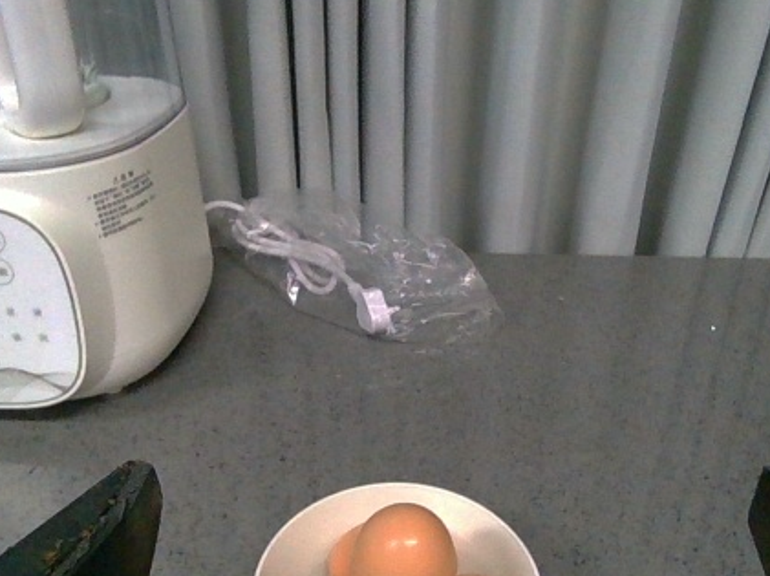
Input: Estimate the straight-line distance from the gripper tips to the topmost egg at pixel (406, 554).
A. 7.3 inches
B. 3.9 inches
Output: A.
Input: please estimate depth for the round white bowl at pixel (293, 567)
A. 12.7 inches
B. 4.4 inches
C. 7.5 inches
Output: A.
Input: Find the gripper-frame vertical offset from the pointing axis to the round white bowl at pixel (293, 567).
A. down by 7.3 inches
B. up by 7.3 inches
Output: A.
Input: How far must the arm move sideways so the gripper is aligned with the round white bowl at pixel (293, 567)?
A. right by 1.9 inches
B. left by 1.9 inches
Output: B.
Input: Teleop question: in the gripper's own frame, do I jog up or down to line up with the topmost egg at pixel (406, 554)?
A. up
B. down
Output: B.
